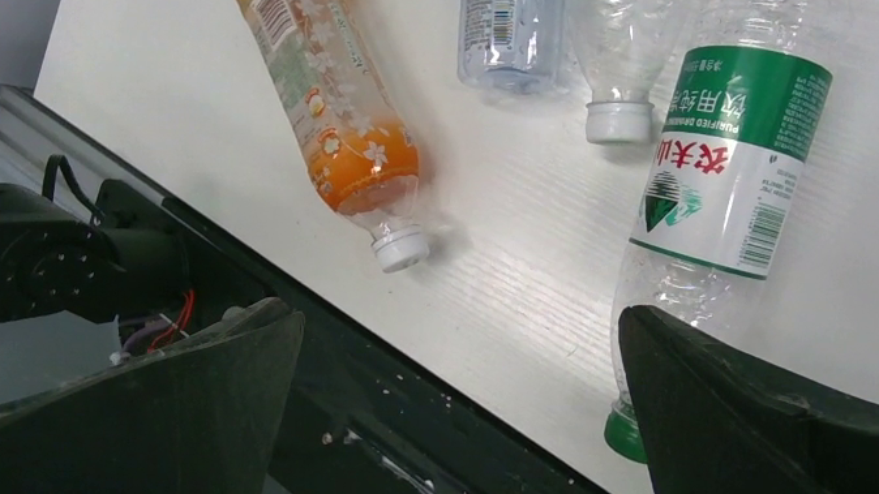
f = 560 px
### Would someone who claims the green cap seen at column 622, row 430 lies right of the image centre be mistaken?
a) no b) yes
a

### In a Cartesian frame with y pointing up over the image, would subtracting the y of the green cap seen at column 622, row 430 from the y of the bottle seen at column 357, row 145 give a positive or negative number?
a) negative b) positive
b

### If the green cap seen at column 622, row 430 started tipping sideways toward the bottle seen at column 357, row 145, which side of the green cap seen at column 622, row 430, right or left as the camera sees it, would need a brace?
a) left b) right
a

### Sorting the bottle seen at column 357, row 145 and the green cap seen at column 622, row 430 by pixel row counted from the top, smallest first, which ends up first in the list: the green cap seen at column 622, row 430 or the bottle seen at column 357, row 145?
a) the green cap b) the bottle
b

